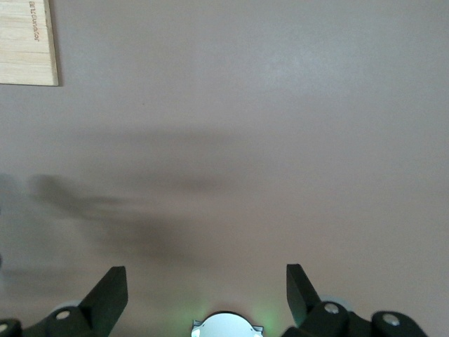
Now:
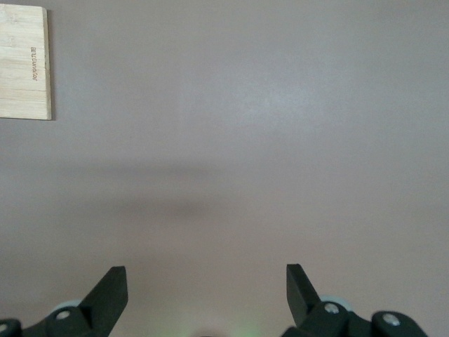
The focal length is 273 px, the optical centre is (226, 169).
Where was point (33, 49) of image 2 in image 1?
[32, 4]
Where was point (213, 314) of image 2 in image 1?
[233, 290]
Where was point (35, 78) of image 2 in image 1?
[37, 39]
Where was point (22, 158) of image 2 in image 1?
[32, 127]
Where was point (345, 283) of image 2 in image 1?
[376, 263]
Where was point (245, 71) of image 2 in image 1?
[272, 24]
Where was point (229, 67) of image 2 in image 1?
[253, 19]
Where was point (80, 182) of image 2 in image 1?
[92, 153]
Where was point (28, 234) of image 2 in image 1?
[45, 206]
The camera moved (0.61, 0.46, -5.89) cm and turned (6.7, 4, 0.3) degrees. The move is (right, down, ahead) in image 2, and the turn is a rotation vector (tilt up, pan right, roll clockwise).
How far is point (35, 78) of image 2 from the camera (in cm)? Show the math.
In image 1: (37, 39)
Lens distortion: small
Without the rotation = (37, 39) rotated by (-6.7, -4, -0.3) degrees = (17, 72)
Parallax in x = 17 - 35 = -18 px
Pixels from centre = 17 - 226 = -209 px
Depth = (focal length * move right - pixels from centre * move ahead) / parallax = (273 * 0.61 - (-209) * (-5.89)) / (-18) = (166.53 - 1231.01) / (-18) = -1064.48 / (-18) = 59.1 cm
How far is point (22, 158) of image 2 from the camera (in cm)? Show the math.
In image 1: (32, 127)
Lens distortion: small
Without the rotation = (32, 127) rotated by (-6.7, -4, -0.3) degrees = (4, 159)
Parallax in x = 4 - 22 = -18 px
Pixels from centre = 4 - 226 = -222 px
Depth = (focal length * move right - pixels from centre * move ahead) / parallax = (273 * 0.61 - (-222) * (-5.89)) / (-18) = (166.53 - 1307.58) / (-18) = -1141.05 / (-18) = 63.4 cm
